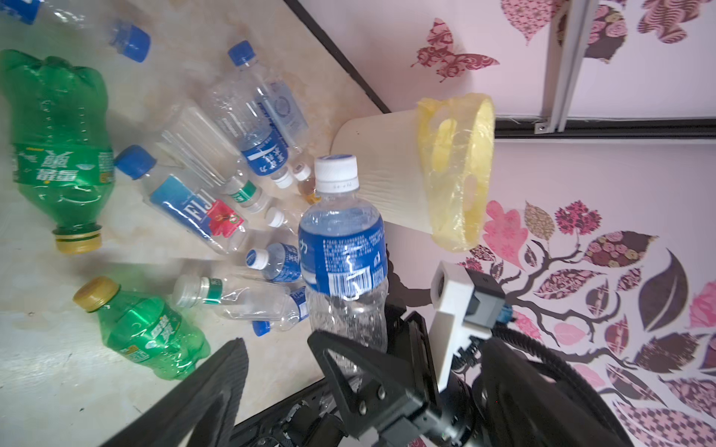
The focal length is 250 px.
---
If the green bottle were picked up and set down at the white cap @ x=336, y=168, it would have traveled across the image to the right.
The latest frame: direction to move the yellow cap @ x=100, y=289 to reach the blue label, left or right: right
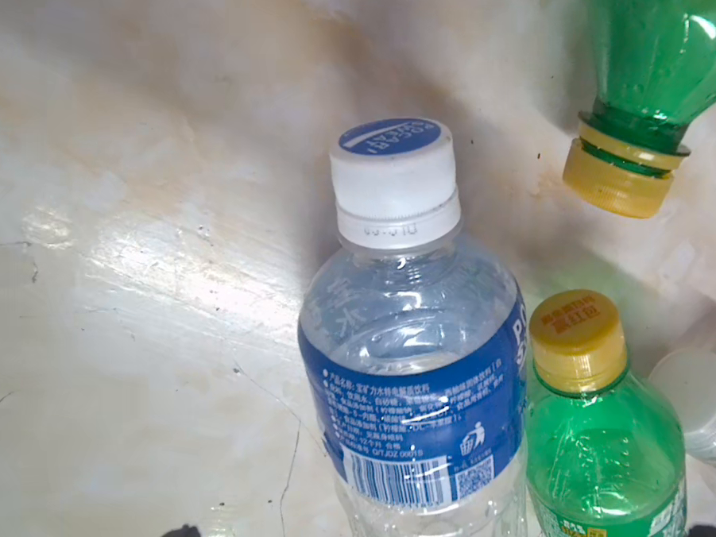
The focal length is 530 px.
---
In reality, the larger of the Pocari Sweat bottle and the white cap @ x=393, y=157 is the Pocari Sweat bottle.
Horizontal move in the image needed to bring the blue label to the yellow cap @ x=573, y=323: right.
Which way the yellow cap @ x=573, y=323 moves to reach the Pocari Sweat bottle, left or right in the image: left.
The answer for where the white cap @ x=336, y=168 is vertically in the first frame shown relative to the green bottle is up.
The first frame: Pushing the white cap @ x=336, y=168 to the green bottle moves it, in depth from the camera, farther
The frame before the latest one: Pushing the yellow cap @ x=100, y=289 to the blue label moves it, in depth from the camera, closer
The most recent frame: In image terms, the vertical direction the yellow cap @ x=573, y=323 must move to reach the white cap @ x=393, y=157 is up.
